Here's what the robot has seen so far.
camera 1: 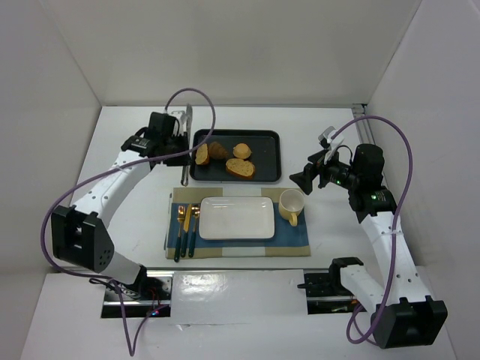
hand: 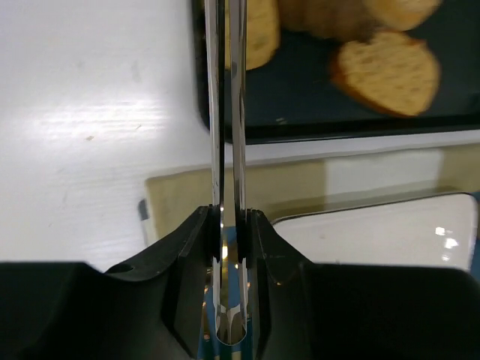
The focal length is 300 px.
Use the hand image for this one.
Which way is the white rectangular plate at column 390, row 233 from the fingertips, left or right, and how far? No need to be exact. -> Right: 18 cm.
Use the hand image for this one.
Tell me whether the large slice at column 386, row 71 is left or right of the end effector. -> Right.
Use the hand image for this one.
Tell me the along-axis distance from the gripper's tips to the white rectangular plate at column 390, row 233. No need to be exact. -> Roughly 9 cm.
